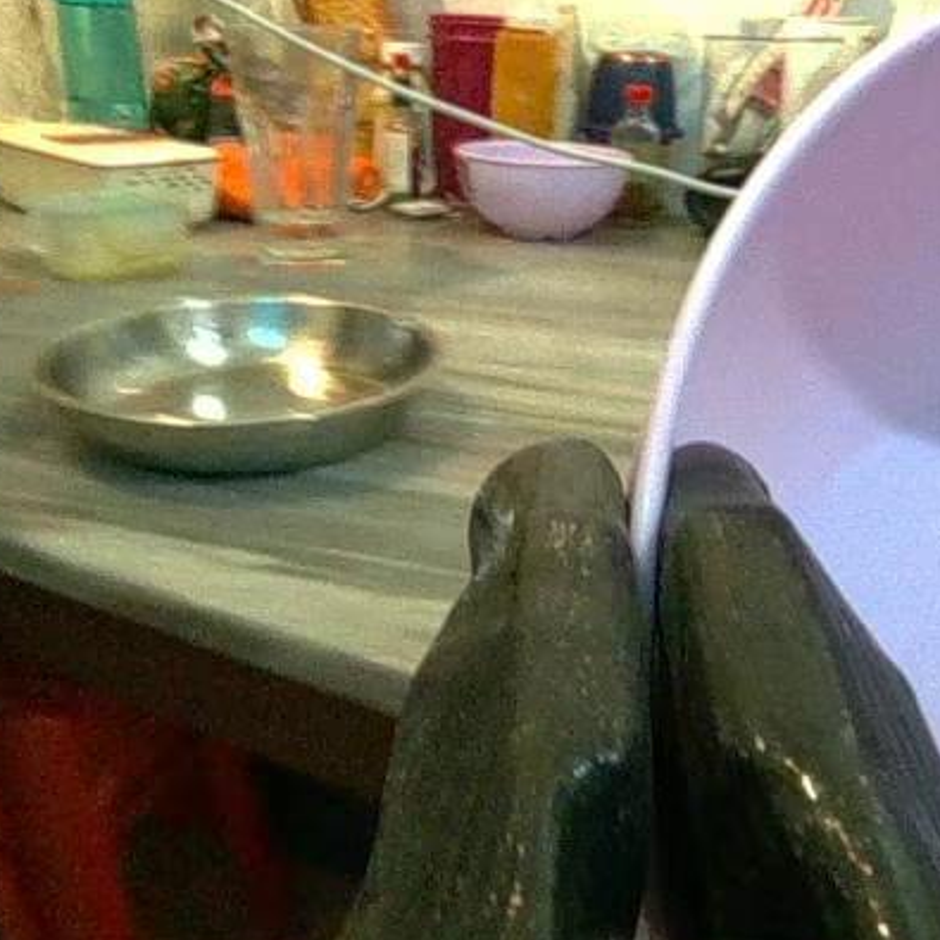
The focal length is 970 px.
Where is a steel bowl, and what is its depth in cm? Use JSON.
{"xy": [246, 381], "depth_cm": 42.7}
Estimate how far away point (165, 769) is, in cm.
70.4
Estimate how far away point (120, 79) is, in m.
0.909
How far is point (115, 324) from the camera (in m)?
0.422
